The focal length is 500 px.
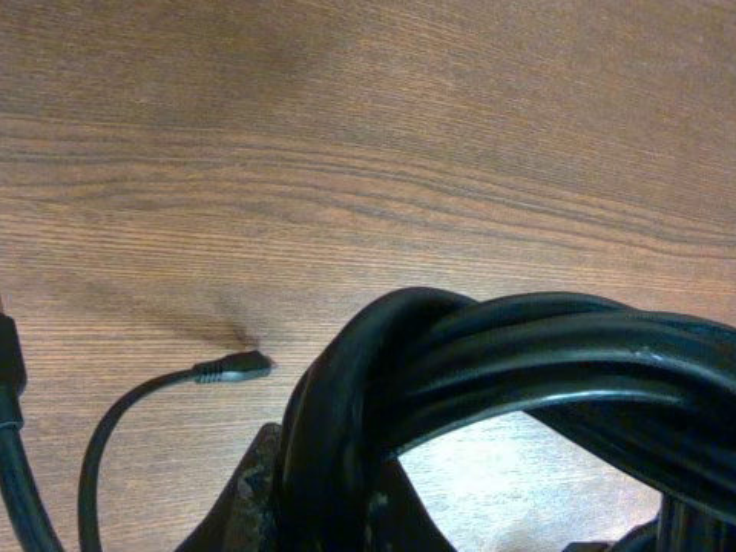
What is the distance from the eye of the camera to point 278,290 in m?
0.261

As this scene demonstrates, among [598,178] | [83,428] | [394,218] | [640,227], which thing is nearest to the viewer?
[83,428]

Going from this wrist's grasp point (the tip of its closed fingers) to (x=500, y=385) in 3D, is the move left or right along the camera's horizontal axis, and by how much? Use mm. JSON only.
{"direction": "right", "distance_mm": 33}

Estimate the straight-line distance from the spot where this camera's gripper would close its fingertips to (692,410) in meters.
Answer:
0.069

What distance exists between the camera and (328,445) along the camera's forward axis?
0.268ft

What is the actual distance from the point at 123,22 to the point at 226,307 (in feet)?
0.453

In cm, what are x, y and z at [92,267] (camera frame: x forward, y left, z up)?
(21.9, 12.7, 0.4)

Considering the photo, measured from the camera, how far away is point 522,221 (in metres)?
0.324

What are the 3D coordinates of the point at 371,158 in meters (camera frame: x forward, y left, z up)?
(0.272, -0.002, 0.064)

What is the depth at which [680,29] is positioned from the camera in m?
0.358

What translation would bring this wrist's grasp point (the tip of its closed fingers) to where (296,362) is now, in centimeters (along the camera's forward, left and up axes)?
(17.7, 3.2, -1.4)

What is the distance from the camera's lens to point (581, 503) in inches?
15.60

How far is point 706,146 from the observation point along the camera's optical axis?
390 millimetres

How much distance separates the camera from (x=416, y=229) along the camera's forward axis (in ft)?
0.955

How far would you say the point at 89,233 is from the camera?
0.217 meters

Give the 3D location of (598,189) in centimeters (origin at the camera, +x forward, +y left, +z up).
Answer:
(34.9, -15.6, 5.9)

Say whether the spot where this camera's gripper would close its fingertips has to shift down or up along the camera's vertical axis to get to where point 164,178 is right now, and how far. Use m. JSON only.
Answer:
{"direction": "up", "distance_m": 0.080}

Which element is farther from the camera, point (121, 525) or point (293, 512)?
point (121, 525)

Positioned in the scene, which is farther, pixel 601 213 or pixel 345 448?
pixel 601 213

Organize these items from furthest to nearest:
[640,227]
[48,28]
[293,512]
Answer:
[640,227], [48,28], [293,512]

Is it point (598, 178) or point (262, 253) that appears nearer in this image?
point (262, 253)

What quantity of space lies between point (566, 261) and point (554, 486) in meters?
0.170

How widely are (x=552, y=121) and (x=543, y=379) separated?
0.881 feet

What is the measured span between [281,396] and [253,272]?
7.1cm

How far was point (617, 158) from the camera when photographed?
352mm

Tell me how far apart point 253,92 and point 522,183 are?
0.175 metres

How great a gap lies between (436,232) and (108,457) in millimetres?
213
